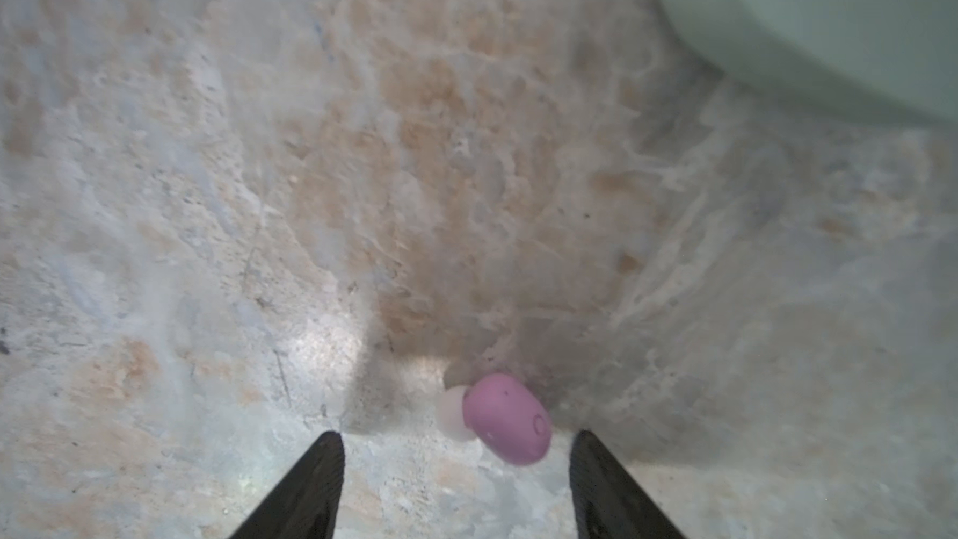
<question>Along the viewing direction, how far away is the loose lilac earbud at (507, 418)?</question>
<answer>0.083 m.</answer>
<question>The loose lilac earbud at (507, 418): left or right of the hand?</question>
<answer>Right.</answer>
